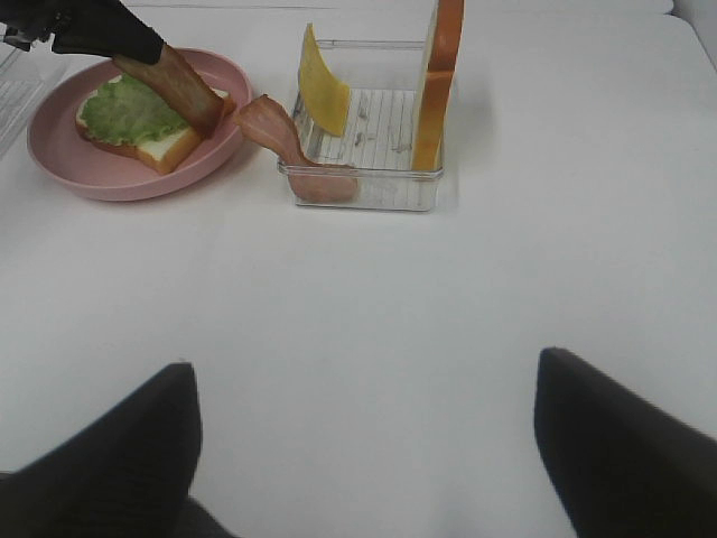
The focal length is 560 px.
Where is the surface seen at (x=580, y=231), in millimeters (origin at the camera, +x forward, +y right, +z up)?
(450, 177, 14)

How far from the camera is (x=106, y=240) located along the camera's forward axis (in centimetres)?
46.2

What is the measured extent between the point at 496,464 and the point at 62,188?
0.424 metres

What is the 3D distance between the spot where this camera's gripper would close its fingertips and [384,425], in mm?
247

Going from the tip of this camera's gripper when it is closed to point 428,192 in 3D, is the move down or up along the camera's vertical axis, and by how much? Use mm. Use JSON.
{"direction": "up", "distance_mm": 77}

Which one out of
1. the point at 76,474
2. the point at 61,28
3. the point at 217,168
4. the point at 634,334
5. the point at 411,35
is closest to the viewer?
the point at 76,474

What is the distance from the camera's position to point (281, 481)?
33.5 centimetres

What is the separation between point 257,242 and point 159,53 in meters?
0.170

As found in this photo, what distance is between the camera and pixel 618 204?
0.467 meters

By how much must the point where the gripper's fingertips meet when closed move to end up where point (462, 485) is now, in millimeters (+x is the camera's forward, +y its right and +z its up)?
(209, 60, -107)

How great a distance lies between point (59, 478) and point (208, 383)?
1.026 feet

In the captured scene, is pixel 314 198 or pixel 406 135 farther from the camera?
pixel 406 135

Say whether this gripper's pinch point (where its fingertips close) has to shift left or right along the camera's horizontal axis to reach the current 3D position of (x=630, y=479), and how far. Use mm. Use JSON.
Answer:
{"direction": "right", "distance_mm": 40}

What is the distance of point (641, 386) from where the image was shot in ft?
1.197

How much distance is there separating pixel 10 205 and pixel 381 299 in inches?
13.28

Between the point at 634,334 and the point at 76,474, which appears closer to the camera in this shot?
the point at 76,474

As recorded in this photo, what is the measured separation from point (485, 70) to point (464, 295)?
295 mm

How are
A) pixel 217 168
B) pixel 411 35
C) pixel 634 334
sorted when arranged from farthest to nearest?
pixel 411 35, pixel 217 168, pixel 634 334

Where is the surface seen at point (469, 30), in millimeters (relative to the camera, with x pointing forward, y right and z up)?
(646, 127, 249)

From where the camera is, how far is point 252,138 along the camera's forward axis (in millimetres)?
436

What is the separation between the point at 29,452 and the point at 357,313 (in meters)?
0.226

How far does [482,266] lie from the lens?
43.1 centimetres

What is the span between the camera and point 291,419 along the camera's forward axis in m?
0.359

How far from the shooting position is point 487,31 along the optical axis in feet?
2.110

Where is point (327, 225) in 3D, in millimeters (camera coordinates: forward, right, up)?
(464, -26, 19)

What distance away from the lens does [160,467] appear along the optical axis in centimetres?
9.8

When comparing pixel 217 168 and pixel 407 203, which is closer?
pixel 407 203
